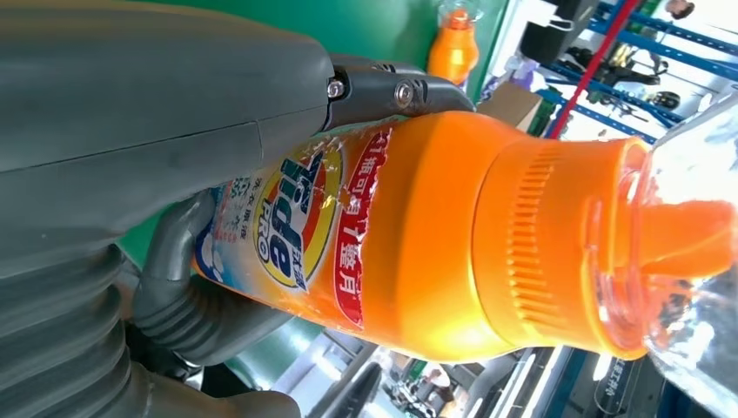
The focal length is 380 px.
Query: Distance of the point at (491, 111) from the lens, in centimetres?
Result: About 93.1 centimetres
